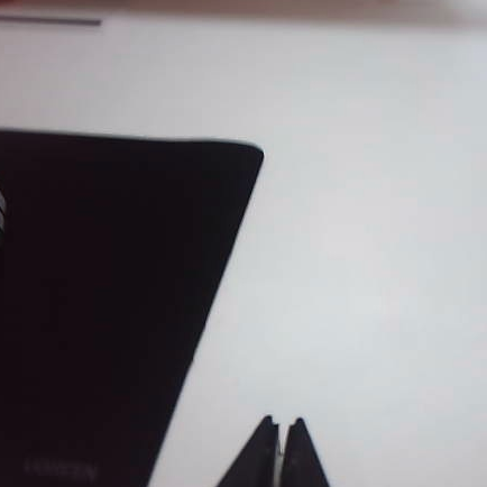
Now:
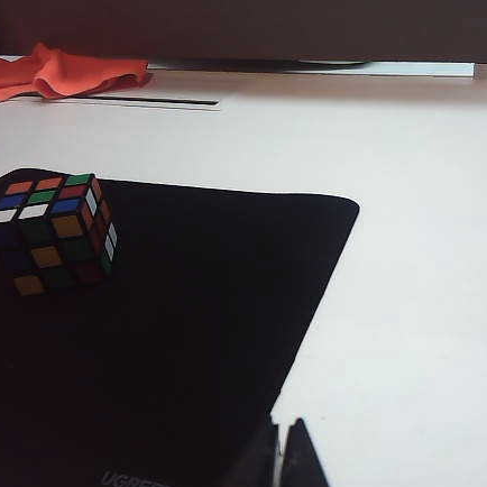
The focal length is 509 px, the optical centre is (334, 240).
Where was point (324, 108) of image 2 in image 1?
[222, 29]
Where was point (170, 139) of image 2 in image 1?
[50, 72]
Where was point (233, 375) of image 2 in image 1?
[144, 349]
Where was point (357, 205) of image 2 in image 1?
[261, 152]
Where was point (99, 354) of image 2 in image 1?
[3, 338]
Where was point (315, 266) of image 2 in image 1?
[220, 225]
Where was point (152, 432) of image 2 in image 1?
[68, 415]
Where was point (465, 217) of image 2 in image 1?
[366, 162]
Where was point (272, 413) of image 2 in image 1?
[185, 384]
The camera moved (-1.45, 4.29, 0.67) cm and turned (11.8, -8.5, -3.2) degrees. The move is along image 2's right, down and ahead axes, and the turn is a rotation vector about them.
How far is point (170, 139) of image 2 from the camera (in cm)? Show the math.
Match in image 1: (50, 72)
Lens distortion: small
With the camera's turn undone = (50, 72) rotated by (-11.8, 8.5, 3.2) degrees = (158, 178)
Parallax in y = 178 - 139 = 39 px
Pixels from centre = 178 - 240 = -62 px
Depth = (focal length * move down - pixels from centre * move ahead) / parallax = (509 * 4.29 - (-62) * 0.67) / 39 = (2183.61 - (-41.54)) / 39 = 2225.15 / 39 = 57.1 cm
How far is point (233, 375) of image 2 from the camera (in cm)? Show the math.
Match in image 1: (144, 349)
Lens distortion: small
With the camera's turn undone = (144, 349) rotated by (-11.8, 8.5, 3.2) degrees = (208, 448)
Parallax in y = 448 - 375 = 73 px
Pixels from centre = 448 - 240 = 208 px
Depth = (focal length * move down - pixels from centre * move ahead) / parallax = (509 * 4.29 - 208 * 0.67) / 73 = (2183.61 - 139.36) / 73 = 2044.25 / 73 = 28.0 cm
